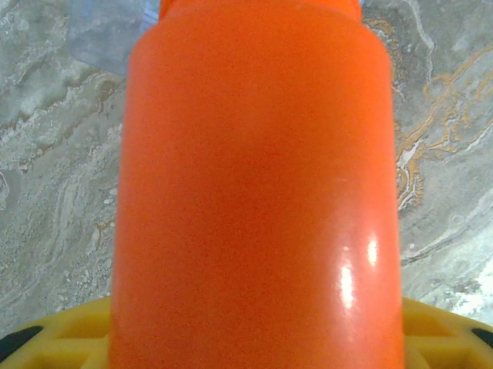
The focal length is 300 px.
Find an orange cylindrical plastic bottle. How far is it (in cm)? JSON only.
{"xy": [257, 250], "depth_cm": 4.5}
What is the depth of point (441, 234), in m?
0.105
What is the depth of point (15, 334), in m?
0.060
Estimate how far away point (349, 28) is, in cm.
5.2
